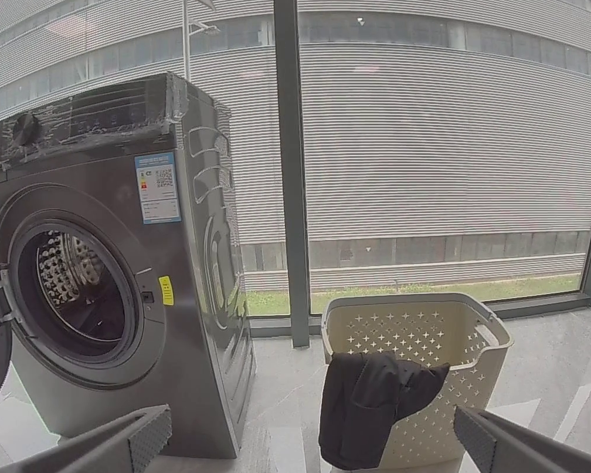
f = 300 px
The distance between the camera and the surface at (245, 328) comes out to 86.1 cm.
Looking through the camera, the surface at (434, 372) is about 48.0 cm away.
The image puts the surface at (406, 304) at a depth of 72.5 cm.
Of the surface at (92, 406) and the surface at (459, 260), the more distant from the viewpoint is the surface at (459, 260).
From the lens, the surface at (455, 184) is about 107.3 cm away.
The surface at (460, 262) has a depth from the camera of 115.6 cm.
